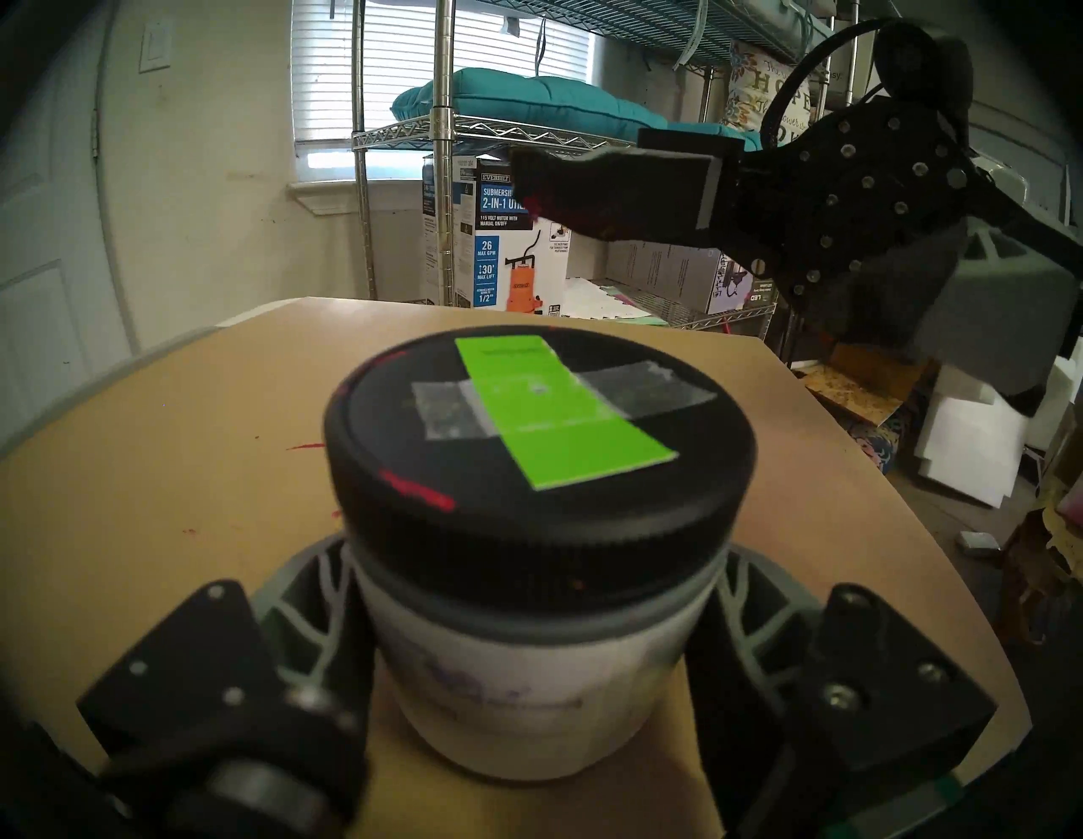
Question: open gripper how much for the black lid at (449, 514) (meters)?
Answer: 0.062 m, roughly.

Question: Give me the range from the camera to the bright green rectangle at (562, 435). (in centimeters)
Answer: Somewhere near 6.3 cm.

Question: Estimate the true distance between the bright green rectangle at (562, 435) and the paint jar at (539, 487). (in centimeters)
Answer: About 1.2 cm.

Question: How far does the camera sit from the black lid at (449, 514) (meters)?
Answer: 0.048 m or so.

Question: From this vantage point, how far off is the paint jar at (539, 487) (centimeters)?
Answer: I'd estimate 5.3 cm.

